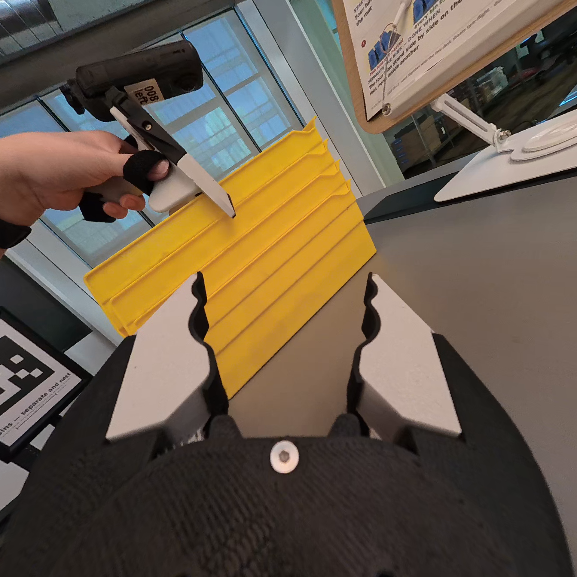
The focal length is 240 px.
Prompt: Estimate the distance between the camera and pixel [315, 100]. In feet, please. Leave out the unit.
Response: 9.8

Prompt: Say which is more distant from the camera: pixel [369, 536] or pixel [272, 431].
Response: pixel [272, 431]

Prompt: Let me check the distance from pixel [315, 100] to pixel [387, 166]. In feet, please. Leave out the unit.
Response: 4.0

